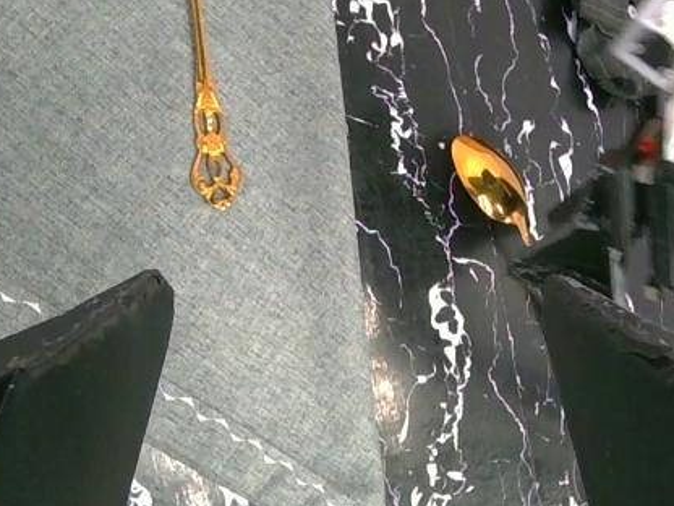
**how far away is point <303, 169> from point <454, 77>
A) 13 cm
B) 27 cm
C) 7 cm**
A

**Please give distance of point <141, 255> from point <285, 148>.
A) 10 cm
B) 21 cm
C) 4 cm
D) 46 cm**
A

**Need depth of point <285, 148> from the camera.
A) 35 cm
B) 21 cm
C) 12 cm
D) 7 cm**
A

**How far back from the lens is point <669, 36>?
A) 41 cm
B) 28 cm
C) 59 cm**
B

**How much distance separates the camera from point <127, 390>?
A) 12 cm
B) 25 cm**
A

**Give me the range from the camera to point <454, 77>.
A) 41 cm
B) 20 cm**
A

**Depth of point <128, 214> from the viewer?
A) 31 cm
B) 17 cm**
A

